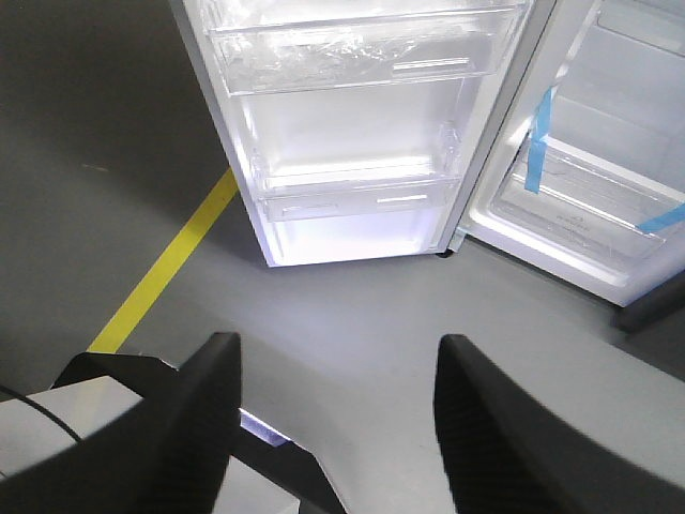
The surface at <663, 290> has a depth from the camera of 102.4 centimeters.
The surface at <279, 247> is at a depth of 109.9 centimeters.
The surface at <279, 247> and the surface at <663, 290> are 75.0 centimeters apart.
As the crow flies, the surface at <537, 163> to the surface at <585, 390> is 48.0 centimeters.
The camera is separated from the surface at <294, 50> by 57.6 centimeters.
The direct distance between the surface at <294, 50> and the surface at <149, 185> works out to 81.4 centimeters.
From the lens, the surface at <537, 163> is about 92.1 centimeters away.
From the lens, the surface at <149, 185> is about 127.2 centimeters away.
